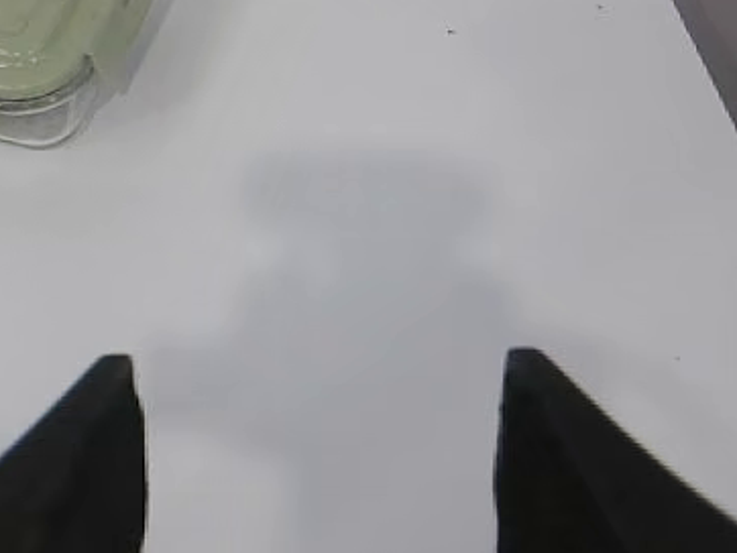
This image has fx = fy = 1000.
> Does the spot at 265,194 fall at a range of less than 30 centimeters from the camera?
no
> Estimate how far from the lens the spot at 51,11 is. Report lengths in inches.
about 15 inches
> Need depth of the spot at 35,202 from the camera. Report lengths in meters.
about 0.40 meters
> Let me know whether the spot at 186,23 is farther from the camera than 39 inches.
no
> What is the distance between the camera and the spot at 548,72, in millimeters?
about 462 millimeters
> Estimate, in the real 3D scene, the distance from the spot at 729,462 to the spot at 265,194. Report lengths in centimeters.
about 20 centimeters
